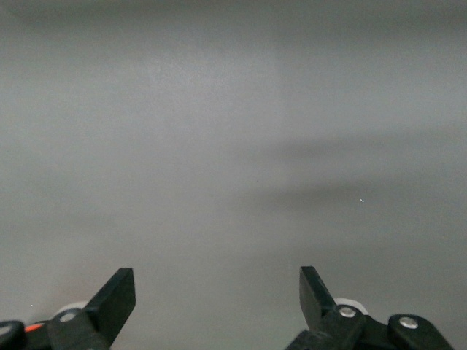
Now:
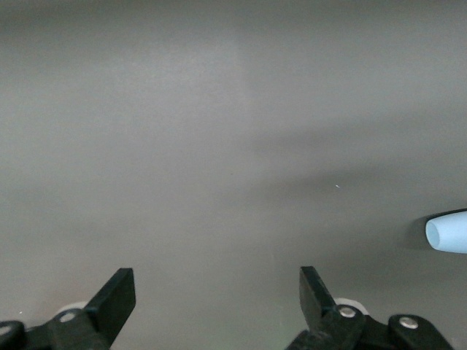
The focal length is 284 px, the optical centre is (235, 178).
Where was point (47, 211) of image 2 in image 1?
[68, 206]
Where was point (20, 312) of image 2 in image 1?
[31, 305]
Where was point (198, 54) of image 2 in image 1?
[236, 60]
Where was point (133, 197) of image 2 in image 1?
[156, 198]
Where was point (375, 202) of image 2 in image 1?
[398, 218]
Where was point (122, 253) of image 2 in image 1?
[140, 253]
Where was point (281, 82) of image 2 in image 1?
[315, 93]
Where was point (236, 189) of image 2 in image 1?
[260, 197]
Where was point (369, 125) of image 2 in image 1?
[398, 141]
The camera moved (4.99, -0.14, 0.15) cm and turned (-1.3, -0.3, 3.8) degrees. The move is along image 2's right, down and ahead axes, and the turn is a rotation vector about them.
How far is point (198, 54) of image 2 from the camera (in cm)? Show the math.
Same point in image 1: (236, 60)
Lens distortion: small
Without the rotation = (236, 60) rotated by (1.3, 0.3, -3.8) degrees = (229, 53)
Disparity in x = 229 - 198 = 31 px
Pixels from centre = 229 - 235 = -6 px
Depth = (focal length * move right - pixels from centre * move ahead) / disparity = (284 * 4.99 - (-6) * 0.15) / 31 = (1417.16 - (-0.9)) / 31 = 1418.06 / 31 = 45.7 cm
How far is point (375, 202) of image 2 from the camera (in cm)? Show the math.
Same point in image 1: (398, 218)
Lens distortion: small
Without the rotation = (398, 218) rotated by (1.3, 0.3, -3.8) degrees = (402, 201)
Disparity in x = 402 - 375 = 27 px
Pixels from centre = 402 - 235 = 167 px
Depth = (focal length * move right - pixels from centre * move ahead) / disparity = (284 * 4.99 - 167 * 0.15) / 27 = (1417.16 - 25.05) / 27 = 1392.11 / 27 = 51.6 cm
